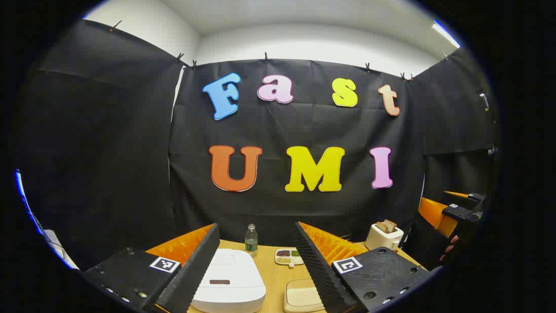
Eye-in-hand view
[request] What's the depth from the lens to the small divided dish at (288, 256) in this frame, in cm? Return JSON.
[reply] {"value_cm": 61.4}
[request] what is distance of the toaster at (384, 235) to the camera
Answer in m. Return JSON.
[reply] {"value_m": 0.503}
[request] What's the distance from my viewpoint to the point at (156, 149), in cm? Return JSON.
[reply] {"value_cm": 72.5}
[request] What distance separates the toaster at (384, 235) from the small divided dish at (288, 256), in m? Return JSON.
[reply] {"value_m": 0.444}
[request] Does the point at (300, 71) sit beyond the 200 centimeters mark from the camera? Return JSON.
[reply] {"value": false}
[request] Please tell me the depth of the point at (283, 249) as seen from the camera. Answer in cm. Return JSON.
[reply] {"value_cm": 68.3}
